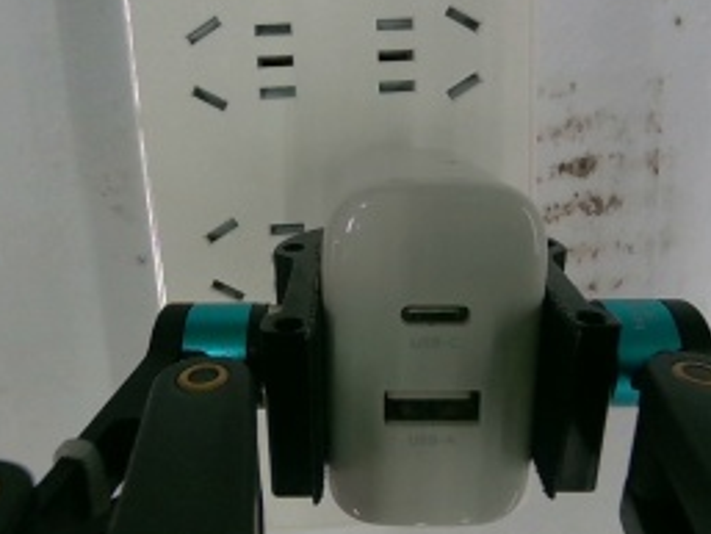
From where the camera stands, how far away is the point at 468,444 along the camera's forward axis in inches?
3.51

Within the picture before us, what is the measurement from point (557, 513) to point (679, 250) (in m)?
0.087

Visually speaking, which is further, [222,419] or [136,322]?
[136,322]

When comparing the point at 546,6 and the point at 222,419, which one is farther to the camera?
the point at 546,6

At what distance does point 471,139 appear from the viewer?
0.130m

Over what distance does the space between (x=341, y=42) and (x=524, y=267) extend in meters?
0.067

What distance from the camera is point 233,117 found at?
0.412 ft

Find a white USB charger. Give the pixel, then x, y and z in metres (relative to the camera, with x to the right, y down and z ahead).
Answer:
(432, 466), at (0.011, 0.029, 0.090)

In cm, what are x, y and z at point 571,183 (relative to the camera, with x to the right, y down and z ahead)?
(5.8, -2.3, 16.2)

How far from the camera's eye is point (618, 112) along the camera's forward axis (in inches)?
6.22

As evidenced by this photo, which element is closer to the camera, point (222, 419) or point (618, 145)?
point (222, 419)

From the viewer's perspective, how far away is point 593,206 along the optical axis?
0.164 meters

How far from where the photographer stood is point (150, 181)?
12.8 centimetres

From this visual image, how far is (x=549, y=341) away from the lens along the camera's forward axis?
8.5 centimetres

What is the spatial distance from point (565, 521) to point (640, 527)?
0.130 meters

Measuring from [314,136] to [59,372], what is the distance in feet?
0.332

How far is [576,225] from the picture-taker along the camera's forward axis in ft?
0.541

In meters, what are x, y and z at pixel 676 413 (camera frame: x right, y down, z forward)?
(0.034, 0.016, 0.064)
